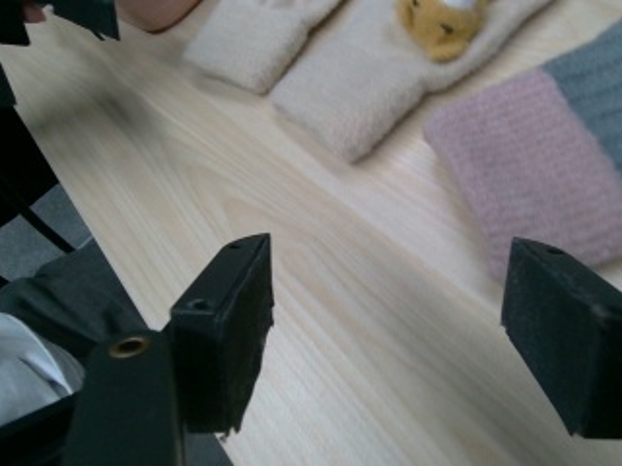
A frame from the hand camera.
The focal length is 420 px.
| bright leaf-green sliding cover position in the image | no bright leaf-green sliding cover in this image |
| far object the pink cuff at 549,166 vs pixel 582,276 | the pink cuff at 549,166 |
